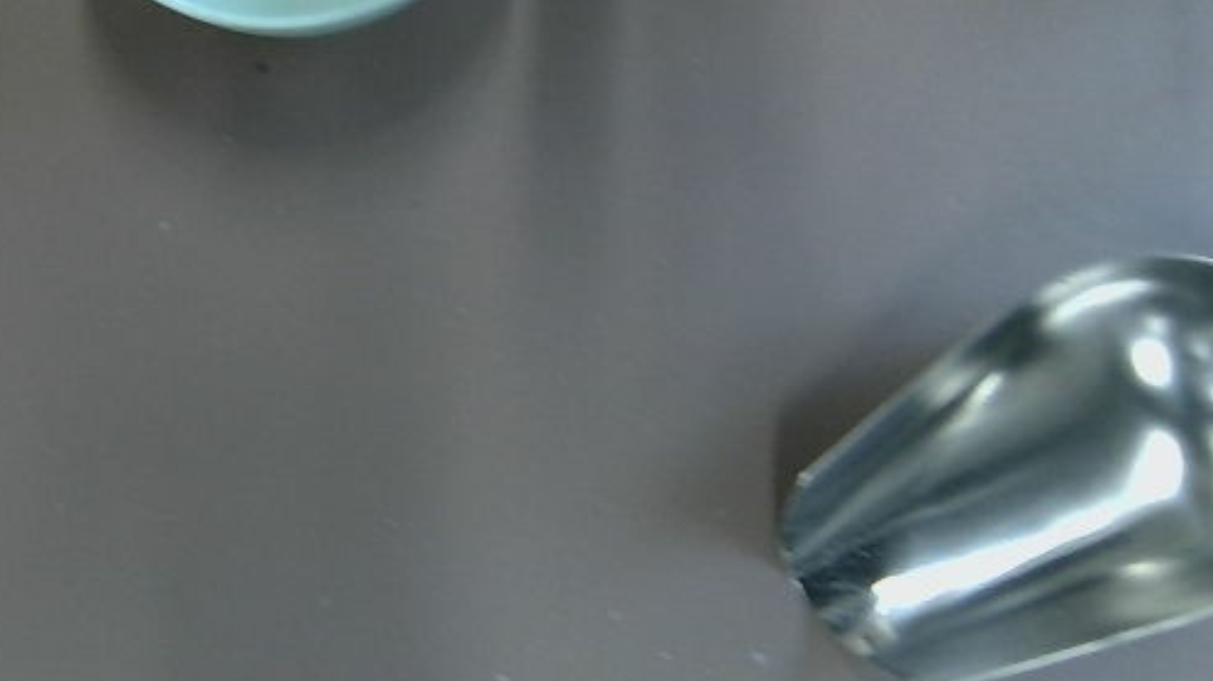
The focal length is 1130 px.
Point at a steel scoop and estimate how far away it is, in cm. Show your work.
Position in the image: (1023, 511)
Edge pixels: (984, 332), (1077, 653)
Apparent span = sqrt((1077 - 984)^2 + (653 - 332)^2) = 334 px
Real span ≈ 9.4 cm
Depth = focal length * real span / apparent span = 1130 * 9.4 / 334 = 31.8 cm
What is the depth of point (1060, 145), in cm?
34.5
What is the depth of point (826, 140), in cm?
34.7
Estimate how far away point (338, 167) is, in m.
0.350
